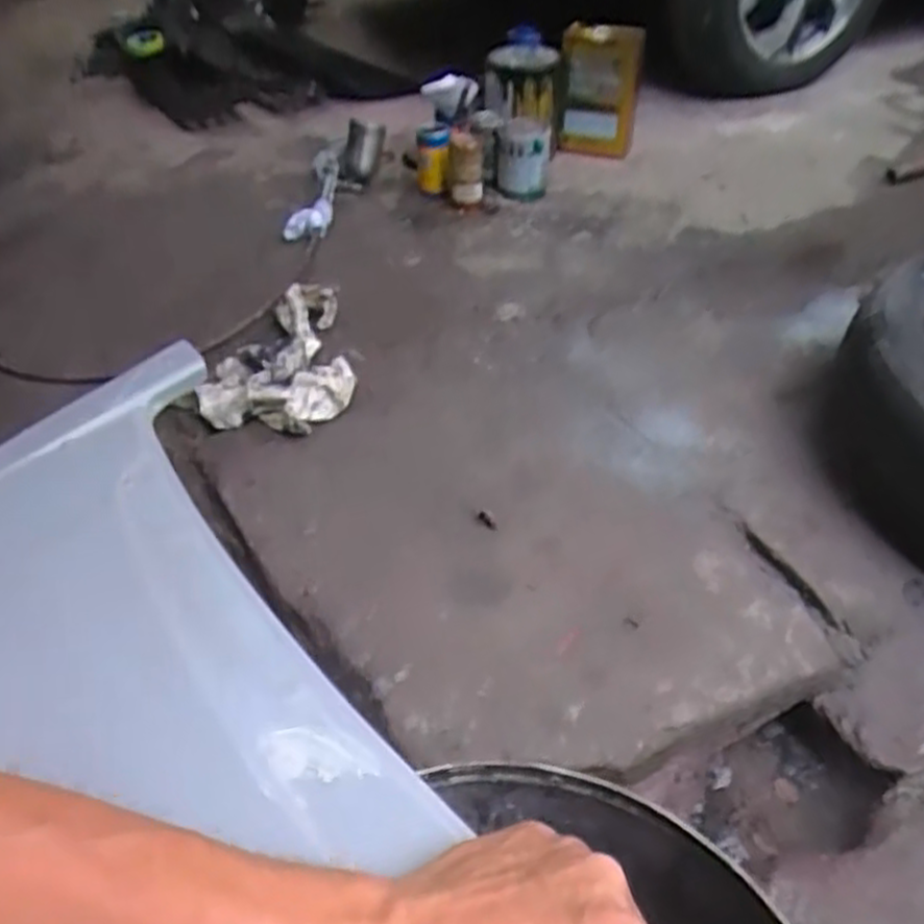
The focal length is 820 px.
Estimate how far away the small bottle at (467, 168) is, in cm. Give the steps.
Edge pixels: (464, 130), (464, 206)
Real size ≈ 15.5 cm
Size in pixels = 206 - 130 = 76 px
Distance = focal length * real size / size in pixels = 820 * 15.5 / 76 = 167.2 cm
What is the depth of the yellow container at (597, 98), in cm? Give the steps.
Edge pixels: (606, 24), (589, 155)
Real size ≈ 28.9 cm
Size in pixels = sqrt((606 - 589)^2 + (155 - 24)^2) = 132 px
Distance = focal length * real size / size in pixels = 820 * 28.9 / 132 = 179.5 cm
